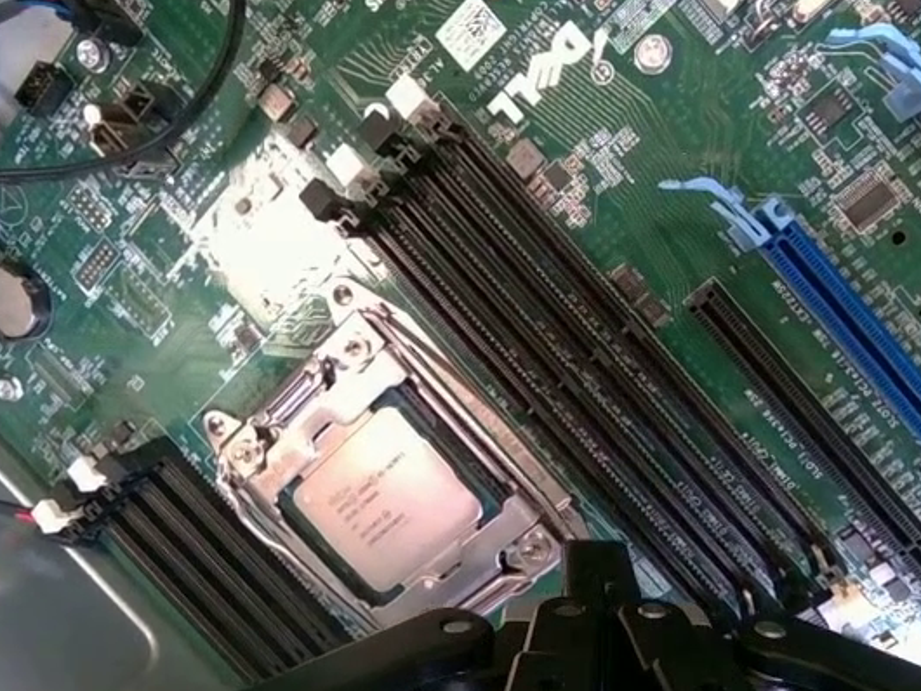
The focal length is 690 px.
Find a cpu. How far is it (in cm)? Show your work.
Location: (384, 502)
Endpoints: (339, 449), (434, 555)
Size in the image = √((434 - 339)² + (555 - 449)²) = 142 px
Real size ≈ 3.8 cm
Distance from the camera = focal length · real size / size in the image = 690 · 3.8 / 142 = 18.5 cm
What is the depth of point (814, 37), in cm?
14.2
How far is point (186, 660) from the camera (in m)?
0.212
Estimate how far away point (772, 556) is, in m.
0.168
